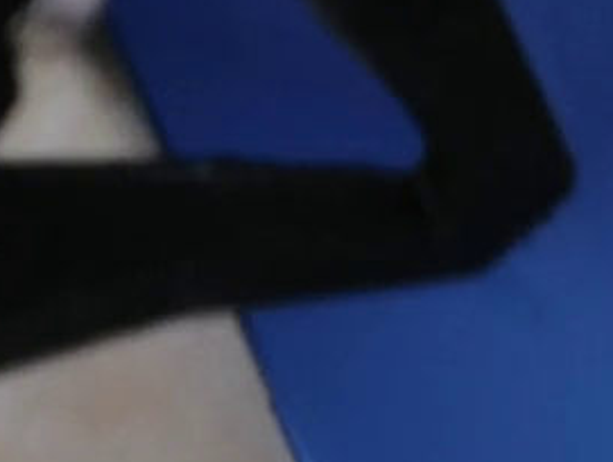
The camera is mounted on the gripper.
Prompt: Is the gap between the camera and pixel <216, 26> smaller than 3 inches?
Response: No.

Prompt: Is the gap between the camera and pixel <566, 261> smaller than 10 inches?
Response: Yes.

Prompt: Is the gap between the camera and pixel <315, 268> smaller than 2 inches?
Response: No.

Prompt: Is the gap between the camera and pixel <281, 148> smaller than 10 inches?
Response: Yes.

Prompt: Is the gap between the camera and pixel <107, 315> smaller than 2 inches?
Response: No.

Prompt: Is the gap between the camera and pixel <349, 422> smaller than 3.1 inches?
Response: No.

